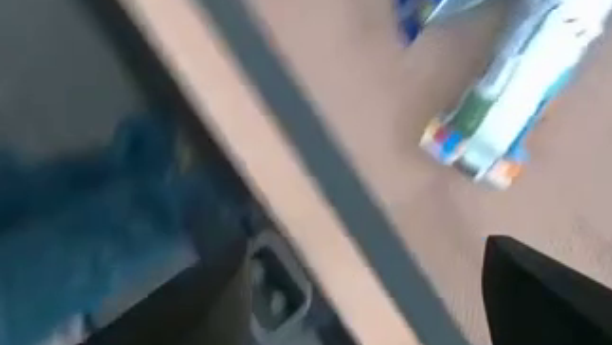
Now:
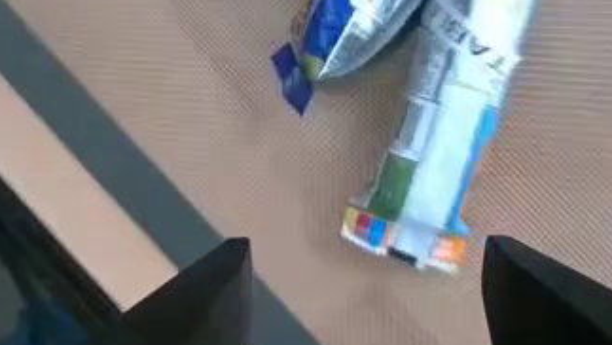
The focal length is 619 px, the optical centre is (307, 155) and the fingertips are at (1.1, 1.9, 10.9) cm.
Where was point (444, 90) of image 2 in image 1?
[529, 49]
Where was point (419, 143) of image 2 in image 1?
[498, 87]
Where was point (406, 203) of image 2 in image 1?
[478, 130]
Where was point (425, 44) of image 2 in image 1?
[525, 3]
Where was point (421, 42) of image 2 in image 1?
[522, 0]
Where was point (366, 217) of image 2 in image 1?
[445, 130]
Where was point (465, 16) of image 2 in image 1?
out of view
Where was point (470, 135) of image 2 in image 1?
[542, 90]
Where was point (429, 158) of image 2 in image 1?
[503, 101]
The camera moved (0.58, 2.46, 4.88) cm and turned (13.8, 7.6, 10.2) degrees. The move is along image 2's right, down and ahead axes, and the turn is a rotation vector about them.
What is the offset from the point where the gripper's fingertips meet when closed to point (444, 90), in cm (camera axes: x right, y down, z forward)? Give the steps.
Match in image 1: (529, 49)
Lens distortion: small
With the camera's turn undone = (529, 49) rotated by (-13.8, -7.6, -10.2) degrees = (429, 171)
Disparity in y = 171 - 90 = 81 px
Pixels from centre = 171 - 155 = 16 px
Depth = (focal length * move down - pixels from centre * move ahead) / disparity = (619 * 2.46 - 16 * 4.88) / 81 = (1522.74 - 78.08) / 81 = 1444.66 / 81 = 17.8 cm
Right of the camera = (x - centre x) * depth / focal length = (444 - 307) * 17.8 / 619 = 3.9 cm
Down from the camera = (y - centre y) * depth / focal length = (90 - 155) * 17.8 / 619 = -1.9 cm
Offset = (right, down, depth) - fingertips = (3.9, -1.9, 17.8) - (1.1, 1.9, 10.9) = (2.8, -3.8, 6.9) cm
Would closing now pinch that exact spot? no
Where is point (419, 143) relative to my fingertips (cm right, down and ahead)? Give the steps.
Match in image 1: (498, 87)
Lens distortion: small
With the camera's turn undone = (498, 87) rotated by (-13.8, -7.6, -10.2) degrees = (409, 211)
Disparity in y = 211 - 143 = 68 px
Pixels from centre = 211 - 155 = 56 px
Depth = (focal length * move down - pixels from centre * move ahead) / disparity = (619 * 2.46 - 56 * 4.88) / 68 = (1522.74 - 273.28) / 68 = 1249.46 / 68 = 18.4 cm
Right of the camera = (x - centre x) * depth / focal length = (419 - 307) * 18.4 / 619 = 3.3 cm
Down from the camera = (y - centre y) * depth / focal length = (143 - 155) * 18.4 / 619 = -0.4 cm
Offset = (right, down, depth) - fingertips = (3.3, -0.4, 18.4) - (1.1, 1.9, 10.9) = (2.2, -2.3, 7.5) cm
Would closing now pinch that exact spot? no
